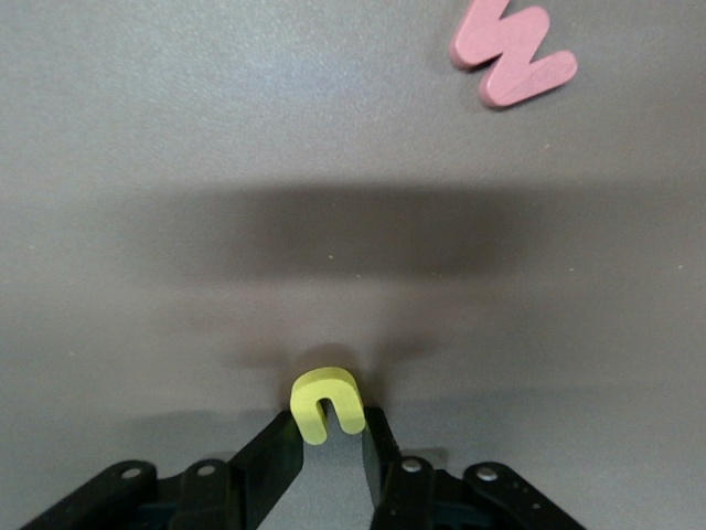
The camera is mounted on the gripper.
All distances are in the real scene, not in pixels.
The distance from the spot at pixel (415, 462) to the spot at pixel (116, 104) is 13.1 cm.
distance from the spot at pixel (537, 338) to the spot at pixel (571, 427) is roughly 4.2 cm
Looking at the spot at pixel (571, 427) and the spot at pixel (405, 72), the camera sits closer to the spot at pixel (405, 72).
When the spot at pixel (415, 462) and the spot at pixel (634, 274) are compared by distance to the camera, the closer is the spot at pixel (415, 462).
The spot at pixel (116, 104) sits 11.8 cm from the camera.
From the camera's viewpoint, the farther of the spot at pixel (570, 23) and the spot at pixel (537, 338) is the spot at pixel (537, 338).
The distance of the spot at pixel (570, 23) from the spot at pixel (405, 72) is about 4.8 cm.
